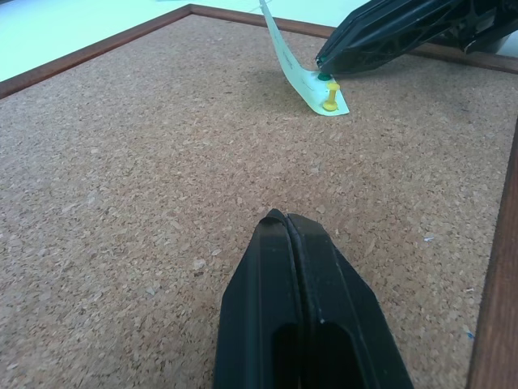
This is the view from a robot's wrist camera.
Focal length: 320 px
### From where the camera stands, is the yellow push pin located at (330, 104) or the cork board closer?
the cork board

